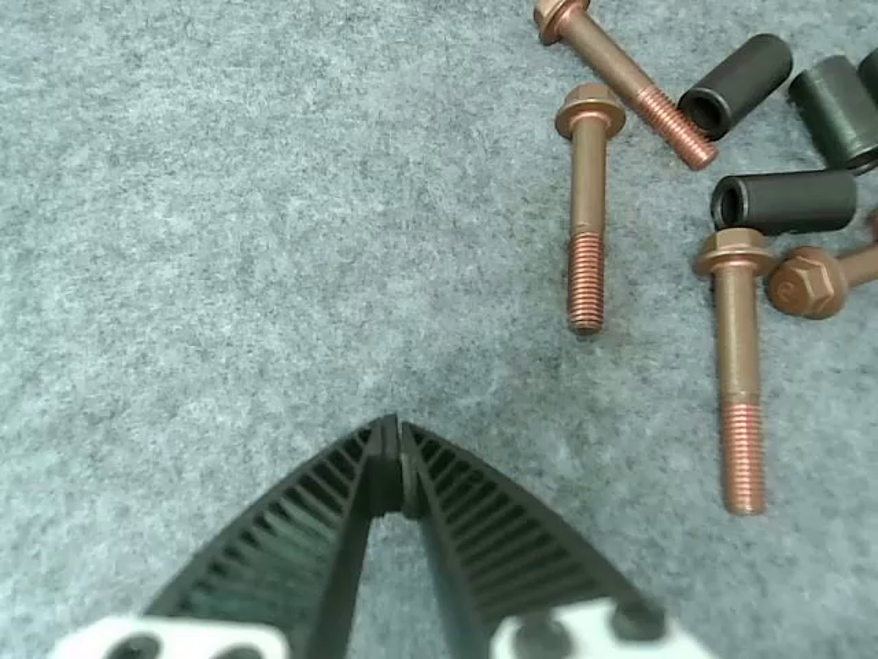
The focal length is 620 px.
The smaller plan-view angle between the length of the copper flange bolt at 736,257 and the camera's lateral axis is 90 degrees.
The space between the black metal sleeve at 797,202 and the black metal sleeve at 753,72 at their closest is 0.019m.
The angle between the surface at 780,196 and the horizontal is 11 degrees.
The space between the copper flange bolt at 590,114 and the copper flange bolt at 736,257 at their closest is 0.025m.
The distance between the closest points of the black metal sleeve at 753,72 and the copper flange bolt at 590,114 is 0.020m.
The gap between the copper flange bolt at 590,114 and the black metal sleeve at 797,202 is 0.031m.
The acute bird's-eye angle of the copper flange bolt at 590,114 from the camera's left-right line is 90 degrees.
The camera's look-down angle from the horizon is 69 degrees.
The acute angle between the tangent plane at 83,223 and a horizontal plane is 0 degrees.
